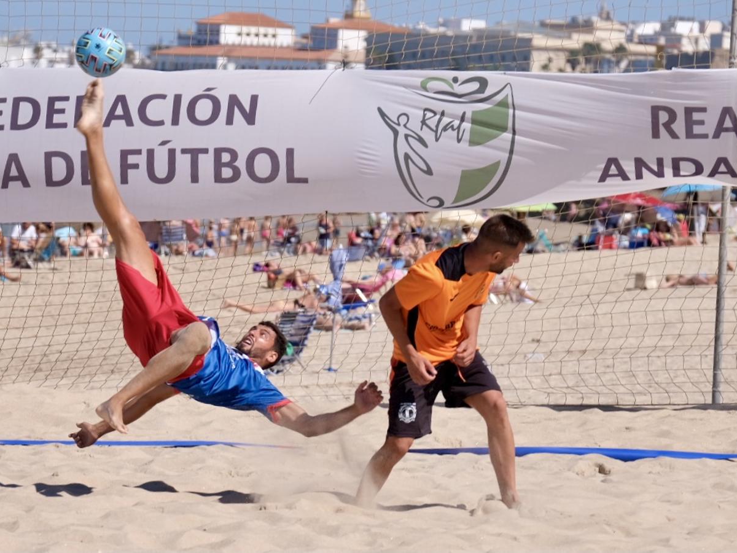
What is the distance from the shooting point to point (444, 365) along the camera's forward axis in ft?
12.3

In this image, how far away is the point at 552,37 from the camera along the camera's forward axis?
656 centimetres

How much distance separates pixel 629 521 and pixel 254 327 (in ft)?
6.05

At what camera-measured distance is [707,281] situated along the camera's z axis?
10431 mm

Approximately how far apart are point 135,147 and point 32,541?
3.13 meters

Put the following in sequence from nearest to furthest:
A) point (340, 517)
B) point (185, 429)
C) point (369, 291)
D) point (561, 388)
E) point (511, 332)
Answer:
1. point (340, 517)
2. point (185, 429)
3. point (561, 388)
4. point (511, 332)
5. point (369, 291)

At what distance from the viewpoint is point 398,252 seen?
10.4m

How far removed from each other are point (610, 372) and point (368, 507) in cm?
383

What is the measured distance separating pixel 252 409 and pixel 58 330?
561 cm

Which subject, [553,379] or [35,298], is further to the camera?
[35,298]

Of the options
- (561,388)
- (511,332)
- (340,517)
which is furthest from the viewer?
(511,332)

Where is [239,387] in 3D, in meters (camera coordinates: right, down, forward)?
(-0.55, 0.47, 4.12)

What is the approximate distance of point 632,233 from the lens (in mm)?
13009

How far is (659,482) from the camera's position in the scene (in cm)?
437

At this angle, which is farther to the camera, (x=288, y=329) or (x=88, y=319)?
(x=88, y=319)

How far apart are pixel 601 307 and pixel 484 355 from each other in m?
2.07

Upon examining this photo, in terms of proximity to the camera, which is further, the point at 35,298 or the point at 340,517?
the point at 35,298

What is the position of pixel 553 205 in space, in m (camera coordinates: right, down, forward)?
(3.18, -1.22, 16.70)

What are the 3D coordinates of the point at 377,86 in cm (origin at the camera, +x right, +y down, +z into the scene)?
(5, -116, 595)

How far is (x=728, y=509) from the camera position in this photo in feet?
12.6

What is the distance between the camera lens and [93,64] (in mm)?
4201

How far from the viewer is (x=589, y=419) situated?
5.78 meters

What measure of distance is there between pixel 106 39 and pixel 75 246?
9.01 m
